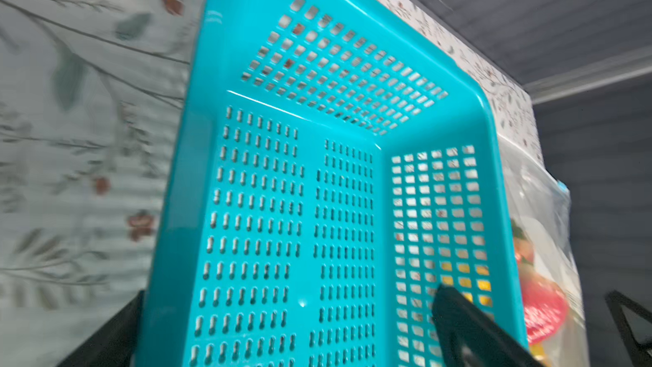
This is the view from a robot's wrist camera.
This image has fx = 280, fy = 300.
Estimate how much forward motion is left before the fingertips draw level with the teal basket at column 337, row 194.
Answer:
13.8cm
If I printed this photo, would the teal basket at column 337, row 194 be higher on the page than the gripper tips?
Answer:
yes
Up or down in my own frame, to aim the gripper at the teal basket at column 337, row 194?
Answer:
down
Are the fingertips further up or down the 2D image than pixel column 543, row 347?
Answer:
up
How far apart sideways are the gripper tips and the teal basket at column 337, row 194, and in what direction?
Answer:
right 3.7cm
